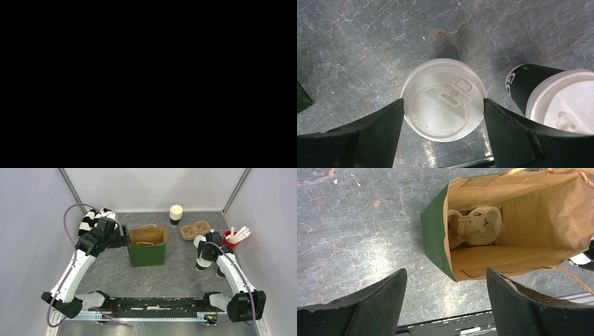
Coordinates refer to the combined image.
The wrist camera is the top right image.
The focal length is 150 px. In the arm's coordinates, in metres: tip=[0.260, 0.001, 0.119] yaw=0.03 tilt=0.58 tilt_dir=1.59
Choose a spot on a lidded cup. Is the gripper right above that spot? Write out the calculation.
Lidded cup: at (437, 108)
Going straight down, the gripper lands at: (443, 101)
Error right in the picture ≈ -0.005 m
Error up in the picture ≈ -0.008 m
Picture right, in the arm's axes = (cos(yaw), sin(yaw)) = (cos(0.03), sin(0.03)) = (1.000, 0.030)
Picture up, in the arm's axes = (-sin(yaw), cos(yaw)) = (-0.030, 1.000)
Move = error right × picture right + error up × picture up = -0.005 × (1.000, 0.030) + (-0.008) × (-0.030, 1.000) = (-0.005, -0.008) m
Target = tip + move = (0.260, 0.001) + (-0.005, -0.008) = (0.255, -0.007) m
Distance to move = √((-0.005)² + (-0.008)²) = 0.009 m
Lined up (within 0.02 m)? 0.009 < 0.02, so yes
